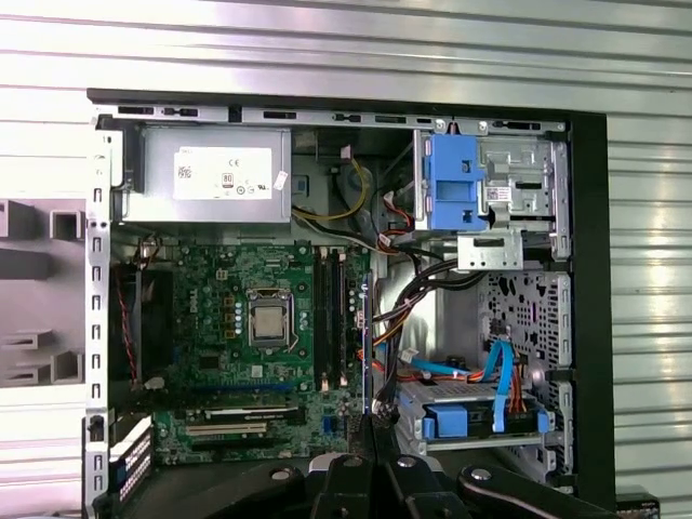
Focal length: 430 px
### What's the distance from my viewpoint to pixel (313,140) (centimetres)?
39.9 cm.

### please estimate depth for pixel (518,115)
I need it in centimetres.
37.1 cm.

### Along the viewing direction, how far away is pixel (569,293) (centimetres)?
37.2 cm.

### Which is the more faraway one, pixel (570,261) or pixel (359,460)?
Pixel (570,261).

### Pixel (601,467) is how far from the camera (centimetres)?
36.9 cm.

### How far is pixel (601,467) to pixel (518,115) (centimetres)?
31.6 cm.

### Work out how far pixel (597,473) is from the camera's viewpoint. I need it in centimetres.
36.8 cm.

